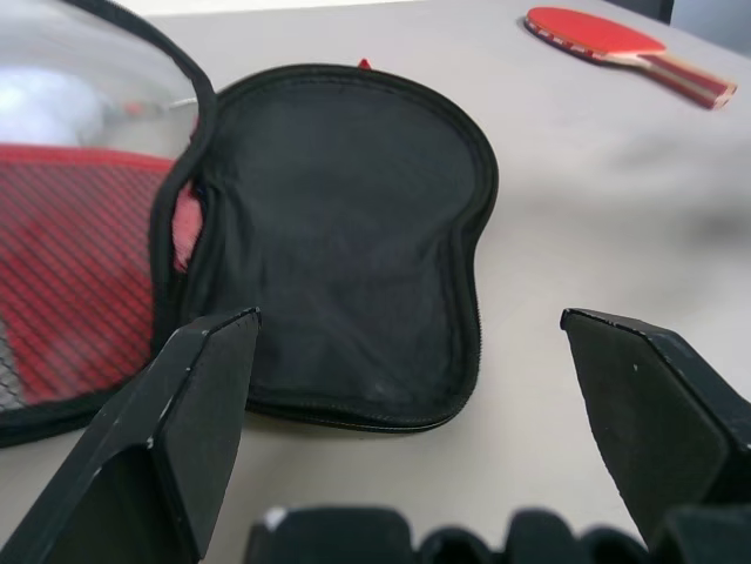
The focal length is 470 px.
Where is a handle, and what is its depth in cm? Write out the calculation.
Location: (705, 88)
Endpoints: (645, 63), (728, 99)
Apparent size = sqrt((728 - 645)**2 + (99 - 63)**2) = 90 px
True size ~ 8.6 cm
Depth = focal length * true size / apparent size = 470 * 8.6 / 90 = 44.9 cm
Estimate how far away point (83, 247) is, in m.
0.176
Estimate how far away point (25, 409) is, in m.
0.143
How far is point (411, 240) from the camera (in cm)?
22.5
